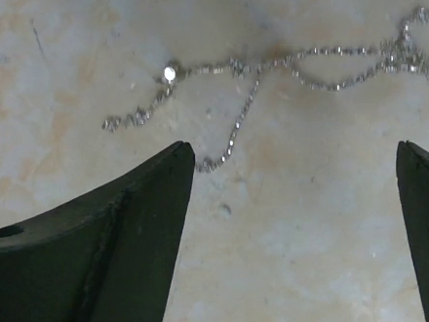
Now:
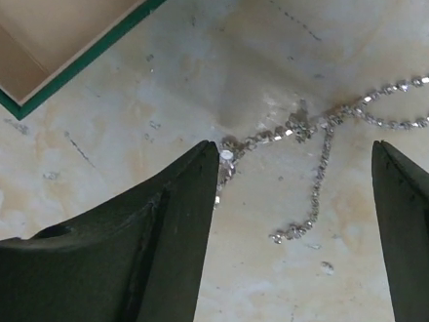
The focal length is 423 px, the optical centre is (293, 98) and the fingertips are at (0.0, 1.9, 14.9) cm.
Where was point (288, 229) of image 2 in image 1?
[201, 163]
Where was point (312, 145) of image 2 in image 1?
[243, 86]
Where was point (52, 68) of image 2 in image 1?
out of view
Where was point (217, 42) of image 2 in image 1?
out of view
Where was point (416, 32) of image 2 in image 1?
[346, 10]
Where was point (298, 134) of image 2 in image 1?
[234, 72]
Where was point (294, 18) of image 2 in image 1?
out of view
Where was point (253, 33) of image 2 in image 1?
out of view
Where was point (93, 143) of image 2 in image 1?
[52, 36]
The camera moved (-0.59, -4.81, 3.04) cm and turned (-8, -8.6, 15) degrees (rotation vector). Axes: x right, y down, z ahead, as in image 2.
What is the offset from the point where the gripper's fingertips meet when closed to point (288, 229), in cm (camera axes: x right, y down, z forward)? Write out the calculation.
In image 1: (201, 163)
Lens distortion: small
Corrected for the turn = (201, 163) rotated by (8, 8.6, -15) degrees = (278, 116)
Parallax in y = 116 - 229 = -113 px
Pixels from centre = 116 - 98 = 18 px
Depth = (focal length * move down - pixels from centre * move ahead) / parallax = (423 * (-4.81) - 18 * 3.04) / (-113) = (-2034.63 - 54.72) / (-113) = -2089.35 / (-113) = 18.5 cm
Right of the camera = (x - centre x) * depth / focal length = (288 - 293) * 18.5 / 423 = -0.2 cm
Down from the camera = (y - centre y) * depth / focal length = (229 - 98) * 18.5 / 423 = 5.7 cm
Offset = (right, down, depth) - fingertips = (-0.2, 5.7, 18.5) - (0.0, 1.9, 14.9) = (-0.2, 3.8, 3.6) cm
Between the fingers? no
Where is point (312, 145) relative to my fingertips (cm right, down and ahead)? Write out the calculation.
In image 1: (243, 86)
Lens distortion: small
Corrected for the turn = (243, 86) rotated by (8, 8.6, -15) degrees = (297, 32)
Parallax in y = 32 - 145 = -113 px
Pixels from centre = 32 - 98 = -66 px
Depth = (focal length * move down - pixels from centre * move ahead) / parallax = (423 * (-4.81) - (-66) * 3.04) / (-113) = (-2034.63 - (-200.64)) / (-113) = -1833.99 / (-113) = 16.2 cm
Right of the camera = (x - centre x) * depth / focal length = (312 - 293) * 16.2 / 423 = 0.7 cm
Down from the camera = (y - centre y) * depth / focal length = (145 - 98) * 16.2 / 423 = 1.8 cm
Offset = (right, down, depth) - fingertips = (0.7, 1.8, 16.2) - (0.0, 1.9, 14.9) = (0.7, -0.1, 1.3) cm
Between the fingers? maybe
